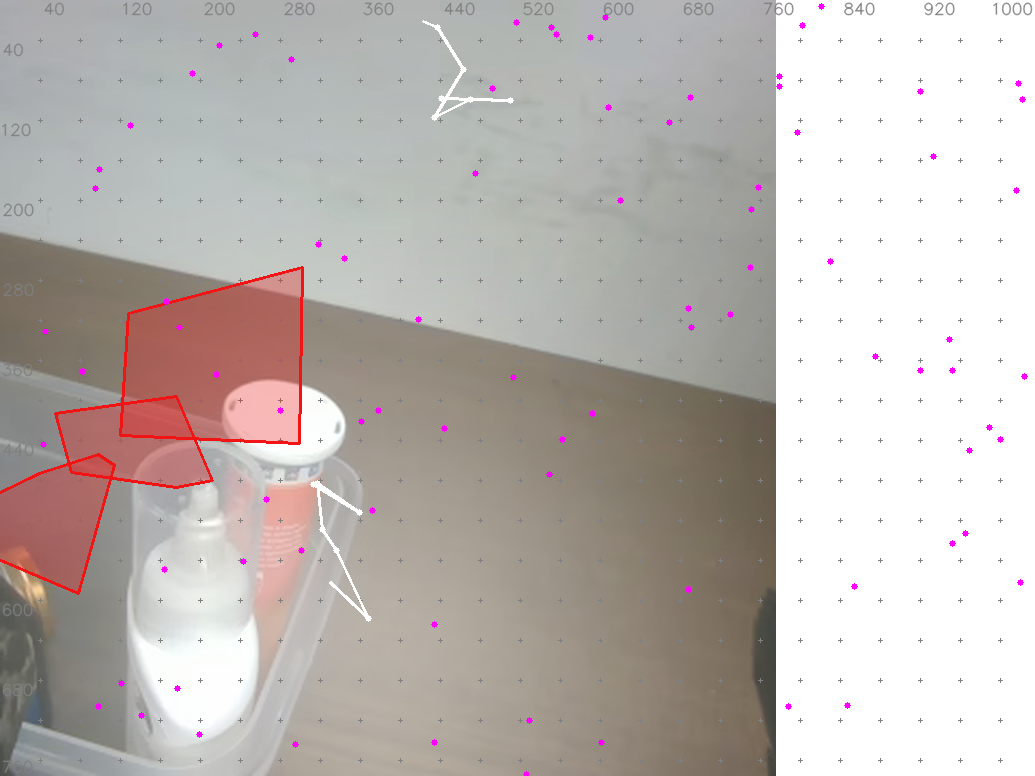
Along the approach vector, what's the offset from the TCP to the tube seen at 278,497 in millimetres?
91 mm
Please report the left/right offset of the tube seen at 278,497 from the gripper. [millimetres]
24 mm left
